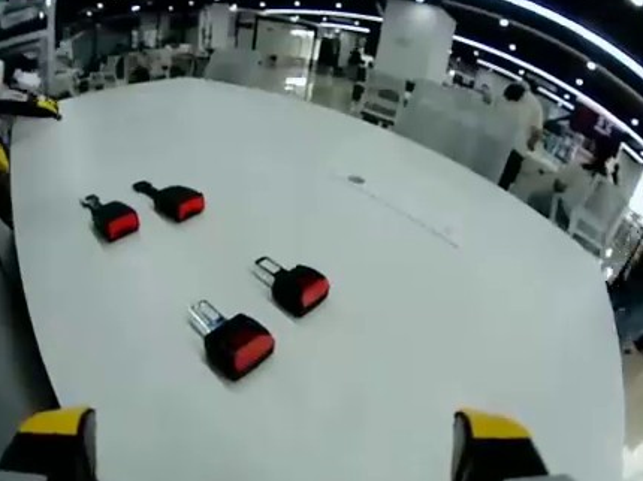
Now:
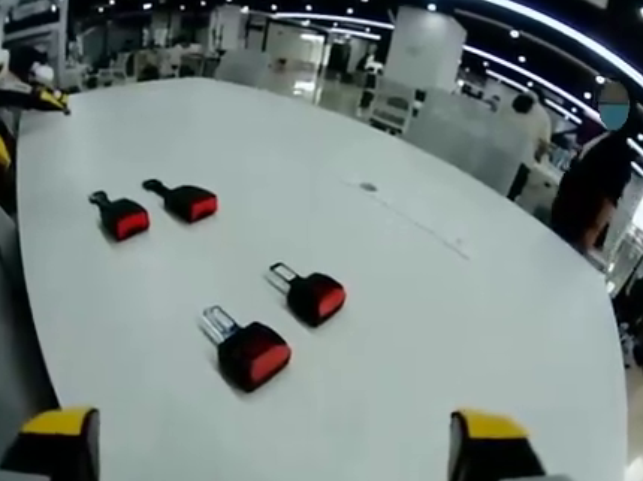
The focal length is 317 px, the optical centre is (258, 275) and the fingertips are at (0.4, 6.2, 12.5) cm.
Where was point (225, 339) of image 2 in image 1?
[211, 331]
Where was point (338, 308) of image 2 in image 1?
[322, 298]
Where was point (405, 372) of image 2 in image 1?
[393, 362]
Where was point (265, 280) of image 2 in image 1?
[251, 273]
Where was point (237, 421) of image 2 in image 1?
[228, 413]
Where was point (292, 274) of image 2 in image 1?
[276, 267]
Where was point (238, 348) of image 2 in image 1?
[224, 340]
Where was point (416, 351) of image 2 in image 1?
[404, 341]
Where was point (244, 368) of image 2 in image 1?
[230, 359]
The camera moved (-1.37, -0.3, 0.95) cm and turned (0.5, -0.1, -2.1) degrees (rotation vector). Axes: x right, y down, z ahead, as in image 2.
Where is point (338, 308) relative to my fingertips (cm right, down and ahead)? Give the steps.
Same point in image 1: (322, 298)
Lens distortion: too large to triangulate
Depth by eye ≈ 32.0 cm
Right of the camera ≈ 8.3 cm
Down from the camera ≈ 3.4 cm
From the fingertips = (right, down, depth) - fingertips = (8.3, 3.4, 32.0) - (0.4, 6.2, 12.5) = (7.9, -2.8, 19.5) cm
Between the fingers? no
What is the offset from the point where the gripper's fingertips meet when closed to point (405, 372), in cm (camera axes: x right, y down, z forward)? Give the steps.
Same point in image 1: (393, 362)
Lens distortion: too large to triangulate
Depth by eye ≈ 28.4 cm
Right of the camera ≈ 14.9 cm
Down from the camera ≈ 9.8 cm
From the fingertips = (right, down, depth) - fingertips = (14.9, 9.8, 28.4) - (0.4, 6.2, 12.5) = (14.5, 3.6, 15.9) cm
Between the fingers? no
